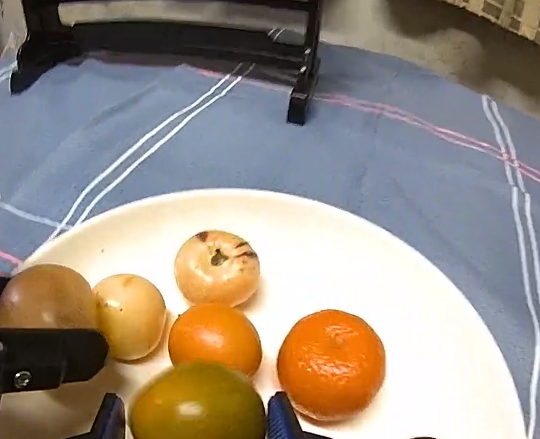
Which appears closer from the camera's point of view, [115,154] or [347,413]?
[347,413]

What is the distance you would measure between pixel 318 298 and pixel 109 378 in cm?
11.0

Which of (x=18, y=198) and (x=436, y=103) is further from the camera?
(x=436, y=103)

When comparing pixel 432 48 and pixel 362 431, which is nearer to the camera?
pixel 362 431

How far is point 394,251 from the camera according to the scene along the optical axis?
207 millimetres

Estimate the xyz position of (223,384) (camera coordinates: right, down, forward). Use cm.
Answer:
(-1.2, 4.5, 10.3)

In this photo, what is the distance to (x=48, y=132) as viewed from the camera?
319 mm

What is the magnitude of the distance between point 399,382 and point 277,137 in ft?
0.77

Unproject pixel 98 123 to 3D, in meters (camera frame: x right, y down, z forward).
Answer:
(-0.145, -0.090, 0.326)

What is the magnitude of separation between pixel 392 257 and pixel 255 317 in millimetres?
79

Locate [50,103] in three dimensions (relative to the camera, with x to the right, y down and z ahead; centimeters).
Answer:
(-22.0, -13.3, 36.8)

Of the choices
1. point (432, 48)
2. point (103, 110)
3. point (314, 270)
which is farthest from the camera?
point (432, 48)

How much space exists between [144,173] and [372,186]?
0.550 feet

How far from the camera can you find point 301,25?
98.2 centimetres

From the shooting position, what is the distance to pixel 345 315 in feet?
0.52

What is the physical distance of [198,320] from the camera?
154 mm

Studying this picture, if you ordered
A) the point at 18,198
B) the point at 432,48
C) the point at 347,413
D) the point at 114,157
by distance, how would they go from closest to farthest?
the point at 347,413 < the point at 18,198 < the point at 114,157 < the point at 432,48

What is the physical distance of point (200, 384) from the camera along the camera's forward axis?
10.1 cm

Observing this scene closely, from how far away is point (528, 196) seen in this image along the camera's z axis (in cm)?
31.5

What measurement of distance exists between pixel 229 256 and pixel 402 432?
114mm

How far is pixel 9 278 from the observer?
0.14 m

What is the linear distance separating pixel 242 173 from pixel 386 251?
13.0cm

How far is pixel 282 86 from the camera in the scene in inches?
17.27
